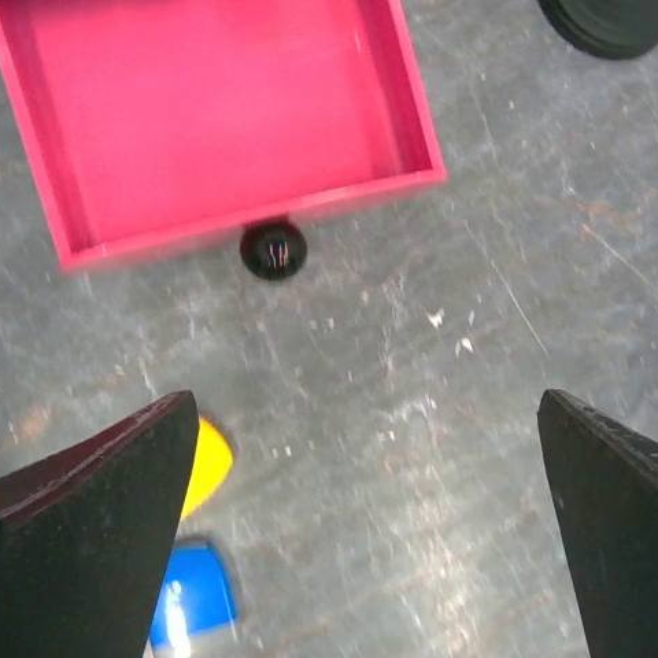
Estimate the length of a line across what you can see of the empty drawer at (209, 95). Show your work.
Real size ~ 17.1 cm
Edge pixels: (24, 141), (412, 46)
Apparent size = sqrt((412 - 24)**2 + (141 - 46)**2) = 399 px
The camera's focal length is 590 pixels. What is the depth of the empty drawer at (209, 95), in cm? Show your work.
Distance = focal length * real size / apparent size = 590 * 17.1 / 399 = 25.3 cm
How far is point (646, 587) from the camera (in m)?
0.092
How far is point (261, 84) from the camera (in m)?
0.285
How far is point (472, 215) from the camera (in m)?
0.378
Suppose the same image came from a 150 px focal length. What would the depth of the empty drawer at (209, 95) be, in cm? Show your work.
Distance = focal length * real size / apparent size = 150 * 17.1 / 399 = 6.4 cm
